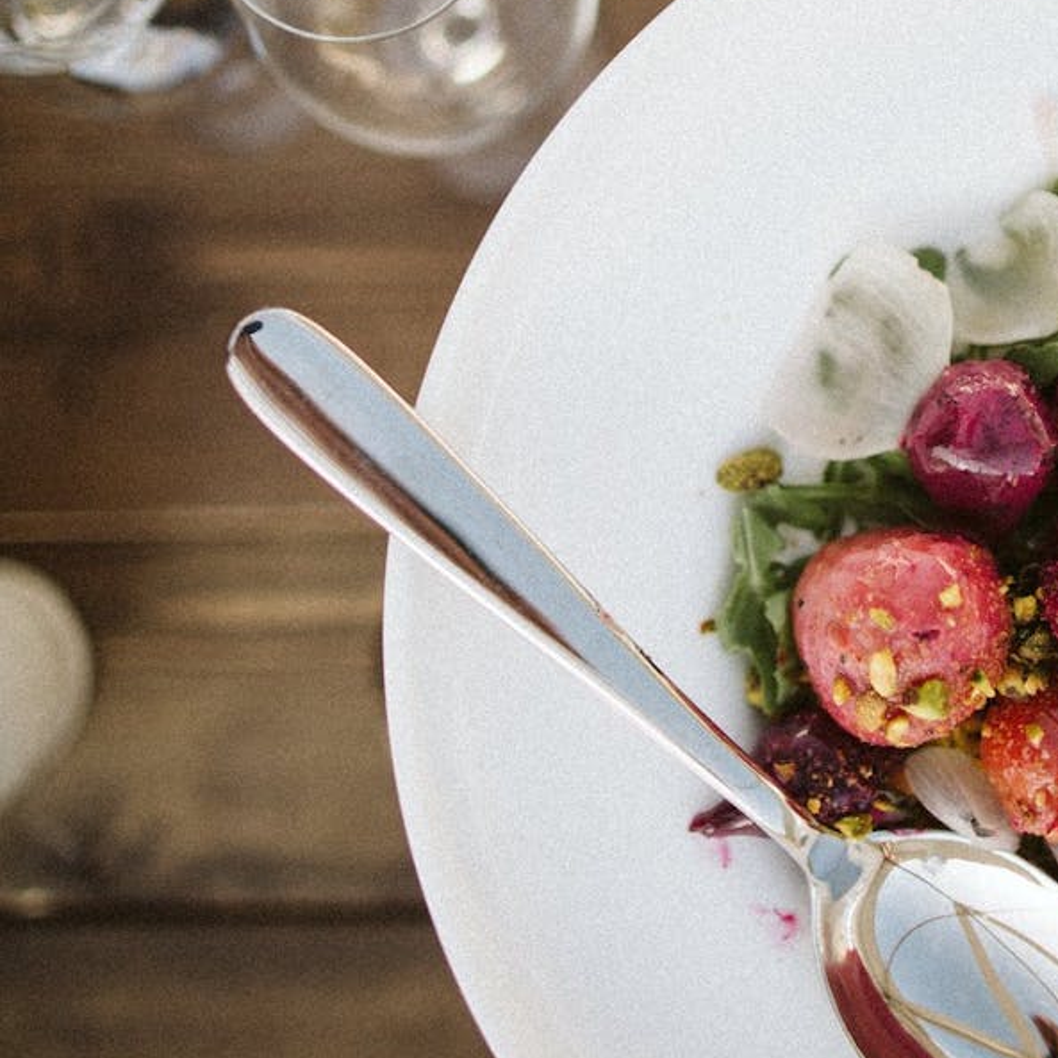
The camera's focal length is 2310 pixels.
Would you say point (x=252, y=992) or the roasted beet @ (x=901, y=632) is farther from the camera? point (x=252, y=992)
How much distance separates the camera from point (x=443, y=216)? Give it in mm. about 433 mm
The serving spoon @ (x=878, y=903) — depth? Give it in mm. about 397 mm
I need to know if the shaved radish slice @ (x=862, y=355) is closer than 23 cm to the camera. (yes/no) no
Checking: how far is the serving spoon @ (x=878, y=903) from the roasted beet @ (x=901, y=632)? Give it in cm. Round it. about 5 cm
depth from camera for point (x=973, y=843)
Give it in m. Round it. about 0.39 m
